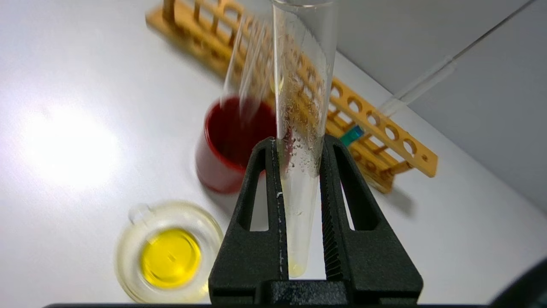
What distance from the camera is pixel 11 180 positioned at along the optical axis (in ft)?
0.784

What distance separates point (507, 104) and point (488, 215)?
0.645ft

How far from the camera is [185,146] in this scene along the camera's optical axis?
0.319 metres

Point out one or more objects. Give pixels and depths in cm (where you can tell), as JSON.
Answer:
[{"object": "container", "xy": [128, 244], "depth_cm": 24.2}, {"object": "glass rod", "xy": [419, 84]}, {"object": "wooden rack", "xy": [384, 140], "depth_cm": 33.4}, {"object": "dark-red cup", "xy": [218, 145]}]

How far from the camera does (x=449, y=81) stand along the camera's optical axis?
1.527 ft

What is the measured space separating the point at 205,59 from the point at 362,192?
323 mm

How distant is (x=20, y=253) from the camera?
222mm

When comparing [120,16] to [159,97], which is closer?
[159,97]

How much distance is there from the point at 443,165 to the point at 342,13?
0.322 meters

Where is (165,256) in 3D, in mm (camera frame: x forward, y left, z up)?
(265, 106, -95)

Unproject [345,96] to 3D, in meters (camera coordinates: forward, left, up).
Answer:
(0.334, -0.083, 0.073)

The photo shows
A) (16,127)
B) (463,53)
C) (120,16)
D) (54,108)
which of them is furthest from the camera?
(463,53)

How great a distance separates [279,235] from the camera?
3.64 inches

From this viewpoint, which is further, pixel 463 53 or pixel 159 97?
pixel 463 53

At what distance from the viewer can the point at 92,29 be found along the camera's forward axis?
0.332m

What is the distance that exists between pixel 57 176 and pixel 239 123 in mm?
176

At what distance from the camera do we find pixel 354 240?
0.284ft

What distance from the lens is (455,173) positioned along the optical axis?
1.667 ft
